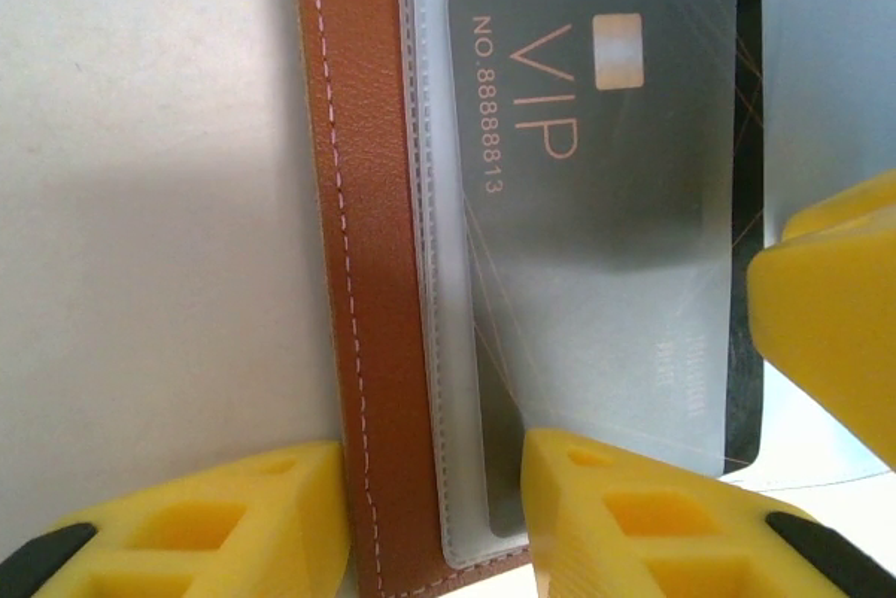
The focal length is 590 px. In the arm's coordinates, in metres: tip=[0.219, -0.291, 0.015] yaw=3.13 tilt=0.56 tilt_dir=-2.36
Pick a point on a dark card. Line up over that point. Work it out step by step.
Dark card: at (598, 242)
Spot straight below the gripper: (429, 457)
Error right in the image ~ 0.027 m
Error up in the image ~ 0.033 m
Image right, in the arm's axes = (cos(yaw), sin(yaw)) = (cos(3.13), sin(3.13)) = (-1.000, 0.012)
Image up, in the arm's axes = (-sin(yaw), cos(yaw)) = (-0.012, -1.000)
Move = error right * image right + error up * image up = 0.027 * (-1.000, 0.012) + 0.033 * (-0.012, -1.000) = (-0.027, -0.033) m
Goal = tip + move = (0.219, -0.291) + (-0.027, -0.033) = (0.192, -0.324) m
Length of the move = sqrt((-0.027)**2 + (-0.033)**2) = 0.043 m
Lined up before the move (within 0.02 m)? 0.043 >= 0.02, so no
